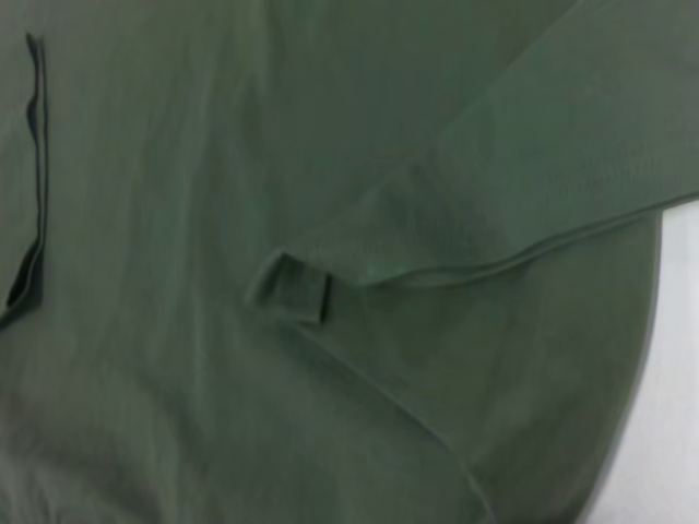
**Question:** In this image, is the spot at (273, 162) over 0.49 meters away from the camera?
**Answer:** No

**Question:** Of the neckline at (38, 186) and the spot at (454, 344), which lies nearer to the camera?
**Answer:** spot at (454, 344)

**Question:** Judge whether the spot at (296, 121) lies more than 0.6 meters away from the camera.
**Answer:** No

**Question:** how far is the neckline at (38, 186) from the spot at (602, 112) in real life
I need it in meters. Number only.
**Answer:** 0.295

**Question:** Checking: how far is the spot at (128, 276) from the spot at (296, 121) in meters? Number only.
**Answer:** 0.110

